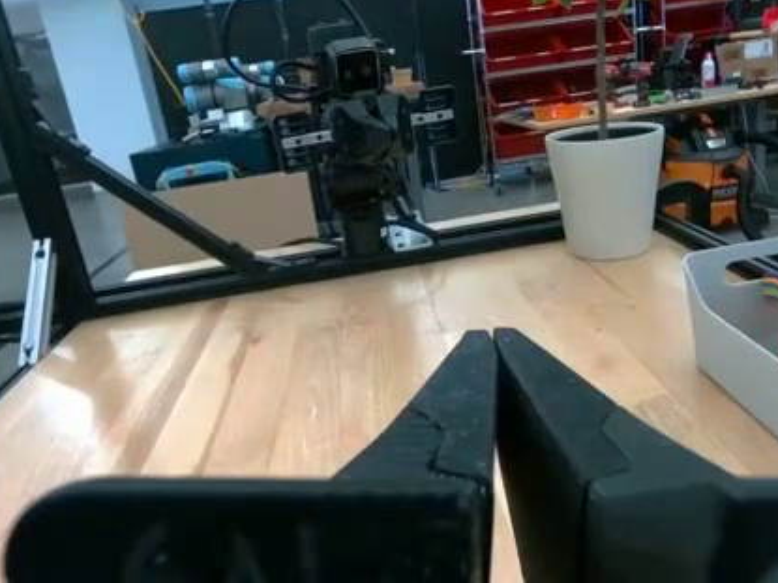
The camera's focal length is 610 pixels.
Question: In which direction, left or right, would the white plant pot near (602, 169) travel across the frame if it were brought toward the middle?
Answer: left

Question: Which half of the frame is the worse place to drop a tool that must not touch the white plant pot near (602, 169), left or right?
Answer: right

